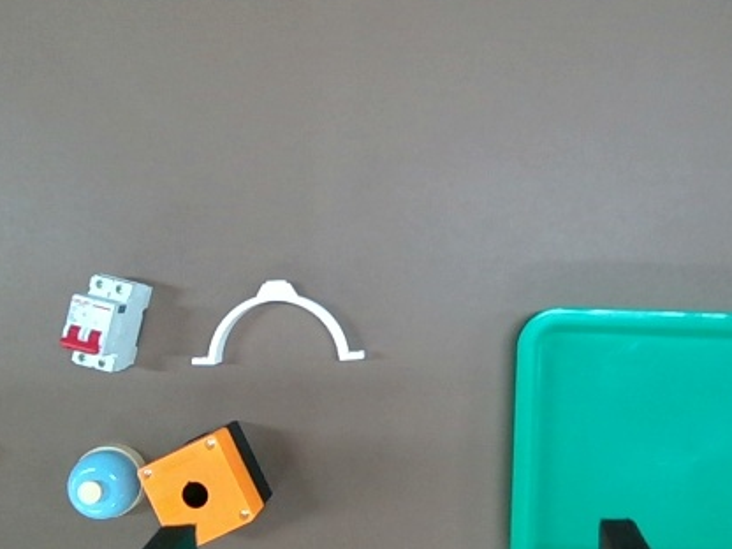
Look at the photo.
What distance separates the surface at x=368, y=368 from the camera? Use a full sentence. The surface at x=368, y=368 lies at roughly 62 centimeters from the camera.
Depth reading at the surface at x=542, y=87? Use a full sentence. The surface at x=542, y=87 is at a depth of 60 centimeters.
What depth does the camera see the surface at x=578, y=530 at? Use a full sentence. The surface at x=578, y=530 appears at a camera distance of 59 centimeters.
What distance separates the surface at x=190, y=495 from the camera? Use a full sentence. The range from the camera to the surface at x=190, y=495 is 59 centimeters.
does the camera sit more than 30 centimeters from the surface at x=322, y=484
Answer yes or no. yes
